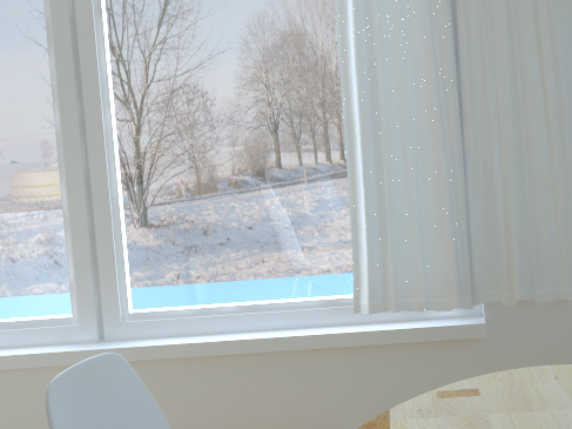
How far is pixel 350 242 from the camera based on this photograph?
373 cm

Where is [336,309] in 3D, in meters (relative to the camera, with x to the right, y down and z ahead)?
(0.18, 0.33, 3.73)

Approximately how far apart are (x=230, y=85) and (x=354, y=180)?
1.85 feet

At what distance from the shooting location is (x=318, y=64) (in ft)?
12.0

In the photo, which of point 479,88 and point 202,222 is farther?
point 202,222

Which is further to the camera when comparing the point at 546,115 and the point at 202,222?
the point at 202,222

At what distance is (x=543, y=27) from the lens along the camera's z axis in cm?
340

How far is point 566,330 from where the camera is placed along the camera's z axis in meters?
3.61

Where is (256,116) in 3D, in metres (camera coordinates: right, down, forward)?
(-0.10, -0.35, 3.70)

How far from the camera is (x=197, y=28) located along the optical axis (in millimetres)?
3670

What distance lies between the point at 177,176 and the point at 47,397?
1814 millimetres

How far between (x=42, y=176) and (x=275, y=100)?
891 millimetres

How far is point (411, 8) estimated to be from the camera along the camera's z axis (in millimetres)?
3423

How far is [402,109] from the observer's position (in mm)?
3449

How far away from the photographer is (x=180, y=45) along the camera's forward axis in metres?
3.68

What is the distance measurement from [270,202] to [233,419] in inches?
30.2

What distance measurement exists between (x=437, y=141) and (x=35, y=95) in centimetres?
146

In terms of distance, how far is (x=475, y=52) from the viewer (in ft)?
11.3

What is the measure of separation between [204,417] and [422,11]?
161cm

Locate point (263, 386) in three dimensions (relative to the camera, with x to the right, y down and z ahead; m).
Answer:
(-0.08, 0.60, 3.72)
